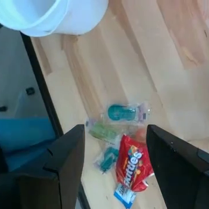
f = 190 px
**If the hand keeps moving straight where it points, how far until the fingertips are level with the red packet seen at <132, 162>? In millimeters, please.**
123 millimeters.

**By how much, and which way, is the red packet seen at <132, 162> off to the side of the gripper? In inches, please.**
1.2 inches right.

